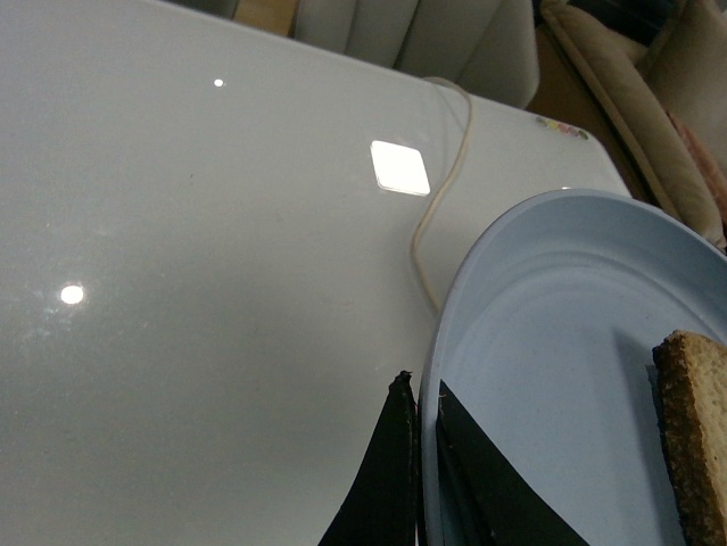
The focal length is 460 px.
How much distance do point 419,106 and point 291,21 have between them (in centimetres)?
22.8

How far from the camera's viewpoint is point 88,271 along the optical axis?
0.342 metres

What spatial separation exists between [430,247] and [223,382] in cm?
27.5

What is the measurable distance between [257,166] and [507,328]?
0.387 metres

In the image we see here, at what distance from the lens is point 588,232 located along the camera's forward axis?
0.519 ft

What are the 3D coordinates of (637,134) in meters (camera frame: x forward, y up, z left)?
(1.217, 0.372, -0.739)

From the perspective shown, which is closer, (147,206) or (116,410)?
(116,410)

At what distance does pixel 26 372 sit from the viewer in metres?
0.292

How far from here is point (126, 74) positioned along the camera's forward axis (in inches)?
18.30

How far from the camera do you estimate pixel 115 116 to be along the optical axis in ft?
1.414

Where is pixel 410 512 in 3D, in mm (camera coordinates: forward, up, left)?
(64, -34, -7)

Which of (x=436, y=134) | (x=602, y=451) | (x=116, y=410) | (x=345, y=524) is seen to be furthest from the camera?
(x=436, y=134)

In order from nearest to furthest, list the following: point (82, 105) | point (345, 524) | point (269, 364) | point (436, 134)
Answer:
1. point (345, 524)
2. point (269, 364)
3. point (82, 105)
4. point (436, 134)

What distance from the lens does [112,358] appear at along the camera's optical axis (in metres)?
0.317

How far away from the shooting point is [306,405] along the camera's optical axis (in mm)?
360

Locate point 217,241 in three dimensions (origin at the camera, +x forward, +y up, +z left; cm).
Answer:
(40.4, 2.8, 12.9)

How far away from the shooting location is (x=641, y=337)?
165 millimetres

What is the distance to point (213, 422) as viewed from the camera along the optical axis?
32.3 cm

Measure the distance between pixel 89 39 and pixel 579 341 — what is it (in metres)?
0.545

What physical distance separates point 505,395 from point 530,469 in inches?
0.78

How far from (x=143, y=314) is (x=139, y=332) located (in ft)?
0.050

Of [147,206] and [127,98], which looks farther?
[127,98]
